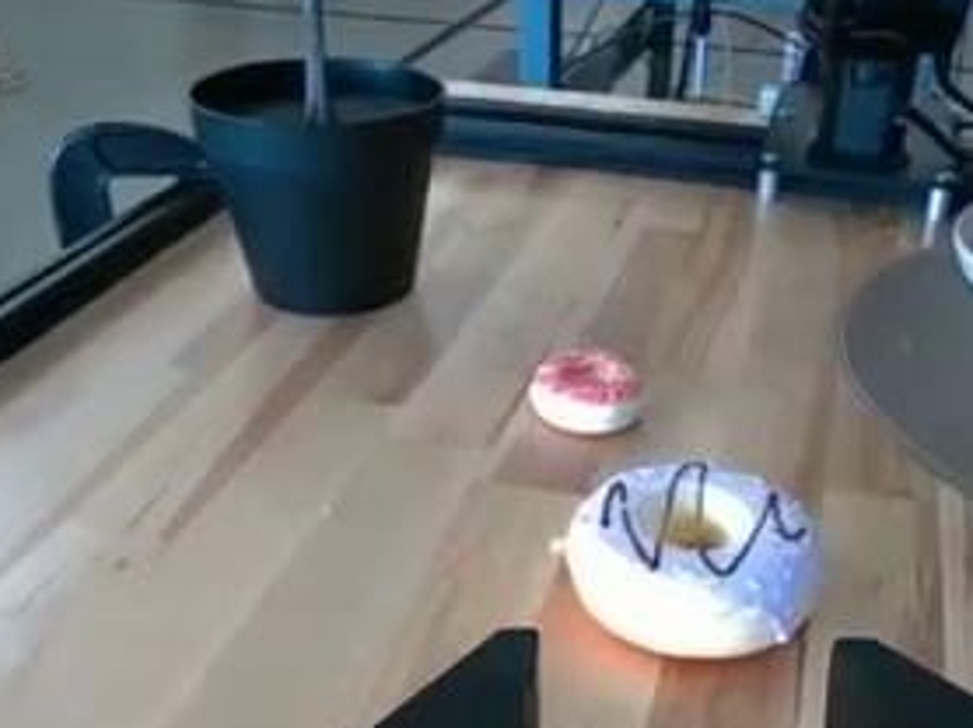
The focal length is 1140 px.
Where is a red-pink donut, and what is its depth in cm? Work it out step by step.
Position in the image: (586, 386)
Edges: (530, 392), (642, 392)
Apparent size = 642 - 530 = 112 px
Real size ~ 4.9 cm
Depth = focal length * real size / apparent size = 1140 * 4.9 / 112 = 49.9 cm
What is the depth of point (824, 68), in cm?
71.4
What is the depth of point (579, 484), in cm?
45.8
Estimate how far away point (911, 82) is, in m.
0.721
